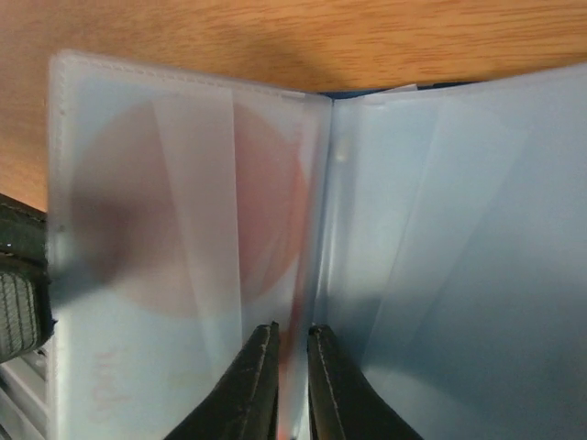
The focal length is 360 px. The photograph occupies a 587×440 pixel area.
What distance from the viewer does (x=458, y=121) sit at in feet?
0.25

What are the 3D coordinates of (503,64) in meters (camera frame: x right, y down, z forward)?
(0.046, -0.033, 0.077)

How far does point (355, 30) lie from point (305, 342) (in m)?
0.09

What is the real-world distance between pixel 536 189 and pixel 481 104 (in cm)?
2.1

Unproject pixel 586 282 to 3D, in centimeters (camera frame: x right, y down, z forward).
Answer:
(5.5, 1.2, 6.6)

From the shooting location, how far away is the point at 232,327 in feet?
0.33

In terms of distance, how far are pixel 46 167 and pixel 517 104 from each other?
8.26 inches

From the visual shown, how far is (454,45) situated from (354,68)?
0.080 feet

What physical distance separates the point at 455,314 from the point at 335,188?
1.61 inches

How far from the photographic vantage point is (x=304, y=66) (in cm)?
10.3

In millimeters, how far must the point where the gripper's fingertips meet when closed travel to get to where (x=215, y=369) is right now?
25

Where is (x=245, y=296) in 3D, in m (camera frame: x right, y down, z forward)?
(-0.013, 0.022, 0.100)

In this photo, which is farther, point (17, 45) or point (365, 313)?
point (17, 45)

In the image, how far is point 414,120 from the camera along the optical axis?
82 mm

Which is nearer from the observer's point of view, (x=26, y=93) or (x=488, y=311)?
(x=488, y=311)

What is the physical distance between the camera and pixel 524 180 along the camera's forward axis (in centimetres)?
7.1

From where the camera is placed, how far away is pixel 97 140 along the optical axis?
78mm

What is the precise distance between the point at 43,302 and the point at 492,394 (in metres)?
0.09

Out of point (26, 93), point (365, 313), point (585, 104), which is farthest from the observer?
point (26, 93)

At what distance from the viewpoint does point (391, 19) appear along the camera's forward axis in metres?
0.09

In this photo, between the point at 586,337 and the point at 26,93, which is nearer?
the point at 586,337

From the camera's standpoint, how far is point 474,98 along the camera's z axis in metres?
0.08

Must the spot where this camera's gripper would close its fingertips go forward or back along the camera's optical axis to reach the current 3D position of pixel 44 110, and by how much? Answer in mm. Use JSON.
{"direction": "forward", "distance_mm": 92}

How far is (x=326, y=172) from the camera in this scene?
9.5 cm

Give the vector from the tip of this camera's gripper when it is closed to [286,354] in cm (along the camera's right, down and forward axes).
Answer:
(-0.2, 0.4, 0.4)

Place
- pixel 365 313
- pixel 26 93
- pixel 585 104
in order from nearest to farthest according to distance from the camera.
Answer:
1. pixel 585 104
2. pixel 365 313
3. pixel 26 93

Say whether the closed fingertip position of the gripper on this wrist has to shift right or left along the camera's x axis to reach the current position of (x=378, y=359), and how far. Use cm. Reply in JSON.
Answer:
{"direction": "right", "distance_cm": 2.2}
